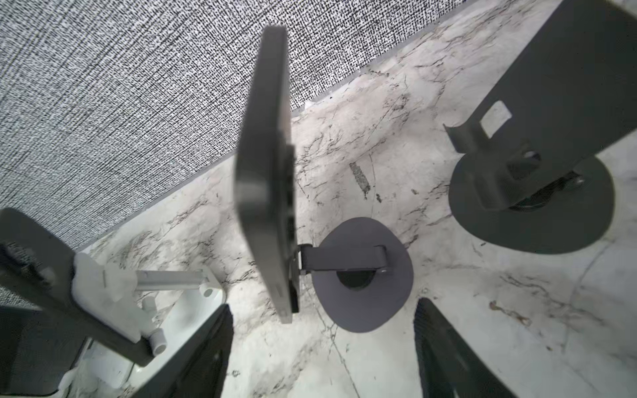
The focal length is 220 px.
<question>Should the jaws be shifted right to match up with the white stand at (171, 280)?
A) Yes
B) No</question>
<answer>B)</answer>
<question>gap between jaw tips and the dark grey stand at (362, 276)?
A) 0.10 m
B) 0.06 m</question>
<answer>A)</answer>
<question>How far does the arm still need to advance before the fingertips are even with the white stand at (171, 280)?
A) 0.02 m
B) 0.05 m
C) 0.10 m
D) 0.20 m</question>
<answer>C)</answer>
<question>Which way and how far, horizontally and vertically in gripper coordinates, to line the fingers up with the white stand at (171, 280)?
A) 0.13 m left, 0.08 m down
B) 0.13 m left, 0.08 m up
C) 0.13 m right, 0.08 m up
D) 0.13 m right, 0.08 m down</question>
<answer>A)</answer>
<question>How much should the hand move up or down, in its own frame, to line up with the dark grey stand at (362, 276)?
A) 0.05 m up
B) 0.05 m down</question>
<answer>B)</answer>
